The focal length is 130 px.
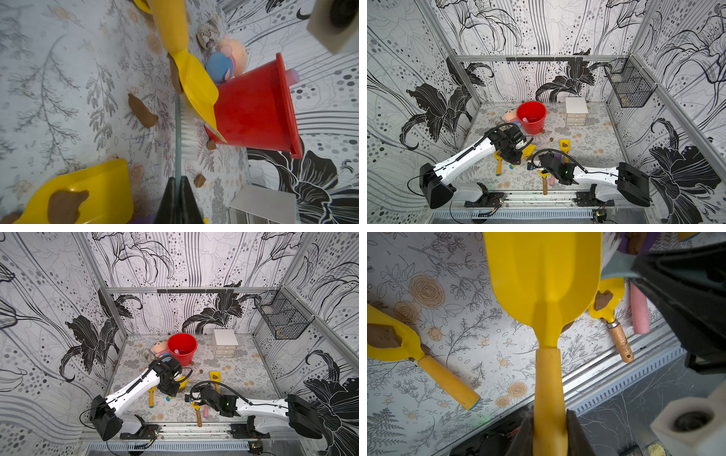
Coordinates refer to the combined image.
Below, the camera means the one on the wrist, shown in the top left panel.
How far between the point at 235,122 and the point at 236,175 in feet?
0.865

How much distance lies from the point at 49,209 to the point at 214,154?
1.083 ft

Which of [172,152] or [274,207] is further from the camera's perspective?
[274,207]

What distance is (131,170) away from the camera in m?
0.183

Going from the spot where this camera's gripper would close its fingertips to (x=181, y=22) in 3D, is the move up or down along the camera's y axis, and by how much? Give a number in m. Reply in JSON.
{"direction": "up", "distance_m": 0.097}

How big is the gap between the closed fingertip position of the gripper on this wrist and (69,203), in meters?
0.116

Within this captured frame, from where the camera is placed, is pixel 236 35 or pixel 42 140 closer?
pixel 42 140

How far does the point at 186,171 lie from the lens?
265 millimetres

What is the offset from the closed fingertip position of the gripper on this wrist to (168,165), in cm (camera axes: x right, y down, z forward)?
(-1.9, 4.2, 13.7)

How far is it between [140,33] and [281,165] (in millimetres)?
666

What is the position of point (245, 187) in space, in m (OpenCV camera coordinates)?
(0.249, 0.261, 0.463)

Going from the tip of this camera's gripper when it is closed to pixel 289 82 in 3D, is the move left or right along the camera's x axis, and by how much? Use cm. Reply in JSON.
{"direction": "right", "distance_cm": 18.5}

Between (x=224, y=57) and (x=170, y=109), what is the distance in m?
0.206

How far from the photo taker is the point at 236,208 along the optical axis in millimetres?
356

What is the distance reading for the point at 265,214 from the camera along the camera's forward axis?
320mm

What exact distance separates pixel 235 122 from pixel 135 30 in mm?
258

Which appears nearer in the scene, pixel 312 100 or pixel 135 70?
pixel 135 70

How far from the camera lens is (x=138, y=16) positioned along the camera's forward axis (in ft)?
0.770

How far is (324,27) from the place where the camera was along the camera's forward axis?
7.1 cm

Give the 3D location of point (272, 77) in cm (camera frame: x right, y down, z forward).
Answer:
(16.8, -5.7, 22.2)

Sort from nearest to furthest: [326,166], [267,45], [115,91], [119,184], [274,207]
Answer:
[119,184] < [115,91] < [274,207] < [326,166] < [267,45]

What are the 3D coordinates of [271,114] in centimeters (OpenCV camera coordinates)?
(16.4, 0.5, 22.1)

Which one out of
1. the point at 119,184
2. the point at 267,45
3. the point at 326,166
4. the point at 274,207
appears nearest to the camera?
the point at 119,184

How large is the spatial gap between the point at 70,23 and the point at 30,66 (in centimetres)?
6.9

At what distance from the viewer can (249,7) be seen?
606mm

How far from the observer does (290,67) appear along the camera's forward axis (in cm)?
50.5

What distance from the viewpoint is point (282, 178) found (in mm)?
513
